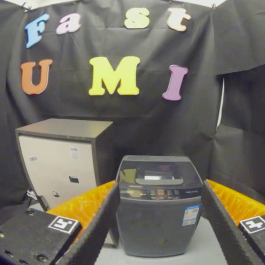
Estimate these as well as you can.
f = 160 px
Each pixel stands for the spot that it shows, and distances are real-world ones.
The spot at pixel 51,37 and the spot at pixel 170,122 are 1251 millimeters apart.
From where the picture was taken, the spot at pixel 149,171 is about 812 millimeters away.
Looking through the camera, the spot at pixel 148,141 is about 1202 millimeters away.
